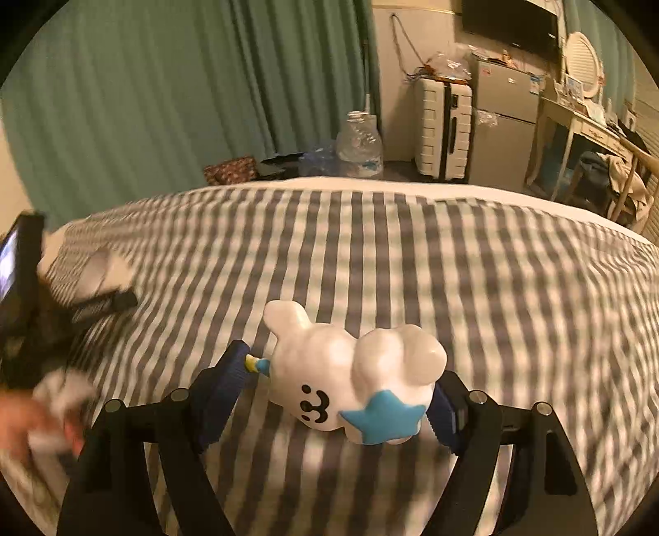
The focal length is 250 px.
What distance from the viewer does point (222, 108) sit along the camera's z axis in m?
1.19

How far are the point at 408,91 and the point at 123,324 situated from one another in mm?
1692

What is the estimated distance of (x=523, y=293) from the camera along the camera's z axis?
12.1 centimetres

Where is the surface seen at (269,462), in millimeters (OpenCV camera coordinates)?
(-30, 92, 99)

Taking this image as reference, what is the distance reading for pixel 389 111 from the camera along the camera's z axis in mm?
1320

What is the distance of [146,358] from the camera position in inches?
5.77

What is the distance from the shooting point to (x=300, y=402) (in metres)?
0.08

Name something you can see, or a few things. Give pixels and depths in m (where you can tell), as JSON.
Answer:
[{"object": "desk", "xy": [593, 139]}, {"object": "suitcase", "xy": [443, 128], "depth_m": 1.012}, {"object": "water bottle", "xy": [360, 144]}, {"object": "green curtain", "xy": [185, 103], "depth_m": 0.889}, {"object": "tape ring", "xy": [96, 271]}, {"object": "blue star", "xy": [386, 418], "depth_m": 0.070}]

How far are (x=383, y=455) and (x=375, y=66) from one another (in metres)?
1.72

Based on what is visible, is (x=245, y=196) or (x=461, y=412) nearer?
(x=461, y=412)

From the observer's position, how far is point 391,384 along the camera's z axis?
72 mm

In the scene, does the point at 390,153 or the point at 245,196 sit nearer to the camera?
the point at 245,196

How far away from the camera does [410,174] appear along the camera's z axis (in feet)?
4.55

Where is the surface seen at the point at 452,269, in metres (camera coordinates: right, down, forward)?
(0.077, -0.005, 0.145)

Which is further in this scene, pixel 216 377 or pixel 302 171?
pixel 302 171

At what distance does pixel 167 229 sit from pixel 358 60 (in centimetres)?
160.7

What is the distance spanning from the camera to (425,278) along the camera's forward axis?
14.8 centimetres

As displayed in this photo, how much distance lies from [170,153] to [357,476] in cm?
122.9
